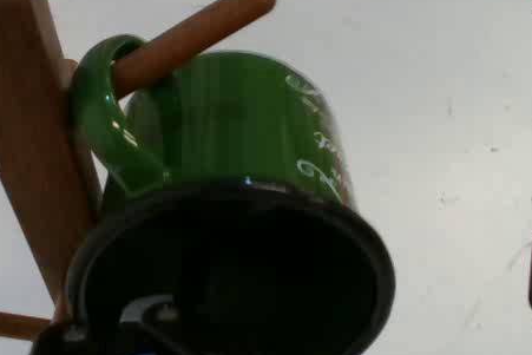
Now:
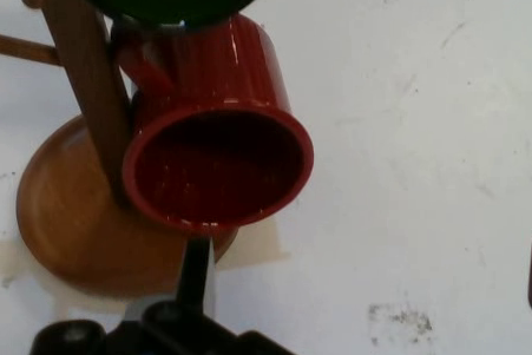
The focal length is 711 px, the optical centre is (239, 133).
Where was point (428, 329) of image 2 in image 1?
out of view
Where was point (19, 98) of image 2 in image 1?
[21, 284]
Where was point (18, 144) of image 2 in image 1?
[13, 347]
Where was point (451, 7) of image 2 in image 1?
[518, 218]
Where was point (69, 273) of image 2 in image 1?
out of view
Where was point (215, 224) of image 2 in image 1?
out of view
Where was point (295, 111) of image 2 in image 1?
hidden
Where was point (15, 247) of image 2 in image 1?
out of view
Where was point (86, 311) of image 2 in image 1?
out of view
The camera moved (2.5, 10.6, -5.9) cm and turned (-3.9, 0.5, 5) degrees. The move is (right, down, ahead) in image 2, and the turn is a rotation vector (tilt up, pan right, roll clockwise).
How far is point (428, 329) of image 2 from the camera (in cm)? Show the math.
Match in image 1: out of view, so can't triangulate
Depth ≈ 39.7 cm
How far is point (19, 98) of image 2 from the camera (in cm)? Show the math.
Match in image 1: (21, 284)
Lens distortion: small
Without the rotation = (21, 284) rotated by (3.9, -0.5, -5) degrees = (29, 253)
Disparity in y = 253 − 98 = 155 px
Pixels from centre = 253 − 133 = 120 px
Depth = (focal length × move down − pixels from centre × move ahead) / disparity = (711 × 10.6 − 120 × (-5.9)) / 155 = (7536.6 − (-708)) / 155 = 8244.6 / 155 = 53.2 cm
